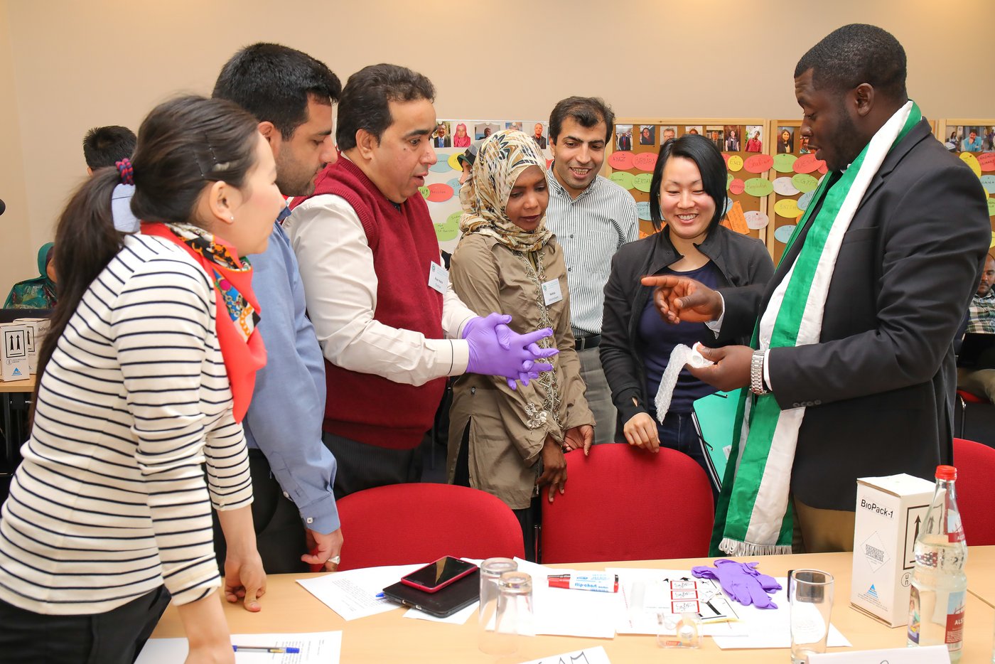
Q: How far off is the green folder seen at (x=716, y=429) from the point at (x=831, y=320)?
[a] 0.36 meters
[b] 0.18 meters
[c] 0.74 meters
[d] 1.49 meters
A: [a]
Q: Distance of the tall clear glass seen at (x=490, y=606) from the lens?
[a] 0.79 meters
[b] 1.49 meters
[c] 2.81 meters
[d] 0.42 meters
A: [b]
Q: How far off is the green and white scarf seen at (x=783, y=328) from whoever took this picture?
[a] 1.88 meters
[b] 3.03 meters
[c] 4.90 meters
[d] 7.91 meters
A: [a]
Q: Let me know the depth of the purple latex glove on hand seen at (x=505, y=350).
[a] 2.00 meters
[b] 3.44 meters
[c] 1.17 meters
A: [a]
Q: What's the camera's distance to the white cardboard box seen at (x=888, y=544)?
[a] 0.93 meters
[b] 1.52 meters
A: [b]
